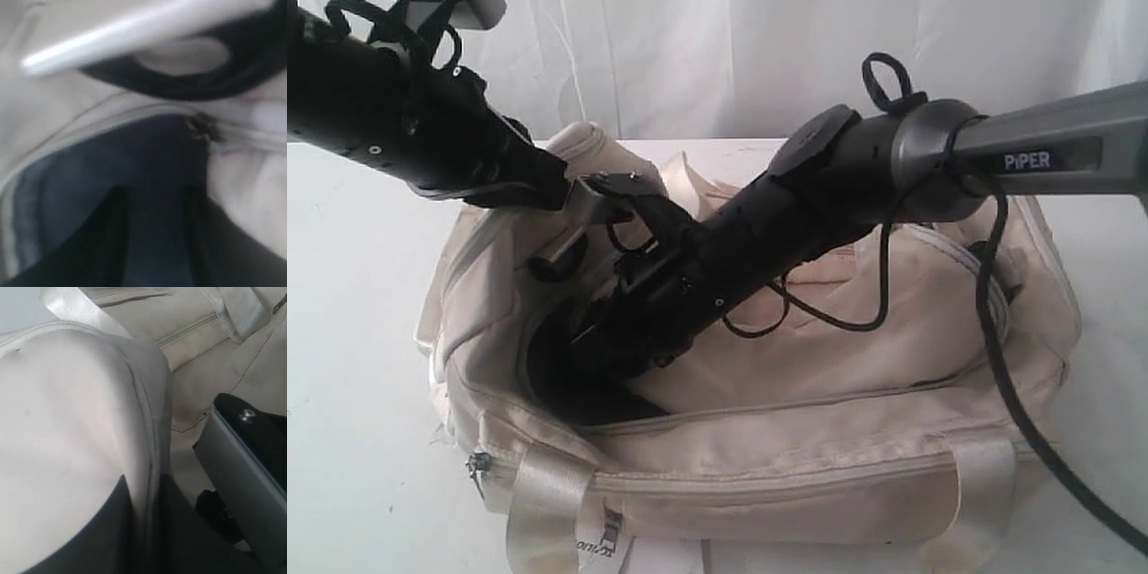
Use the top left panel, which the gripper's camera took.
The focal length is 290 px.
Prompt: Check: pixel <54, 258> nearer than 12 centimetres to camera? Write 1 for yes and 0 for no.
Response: 1

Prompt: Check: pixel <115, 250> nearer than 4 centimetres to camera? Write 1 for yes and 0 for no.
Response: 0

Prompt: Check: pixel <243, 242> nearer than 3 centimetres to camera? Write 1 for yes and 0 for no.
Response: 0

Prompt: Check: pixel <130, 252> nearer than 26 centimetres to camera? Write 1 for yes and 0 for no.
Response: 1

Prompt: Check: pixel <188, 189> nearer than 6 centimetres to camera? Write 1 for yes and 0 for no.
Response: 0

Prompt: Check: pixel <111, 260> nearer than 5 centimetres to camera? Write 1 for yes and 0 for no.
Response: 0

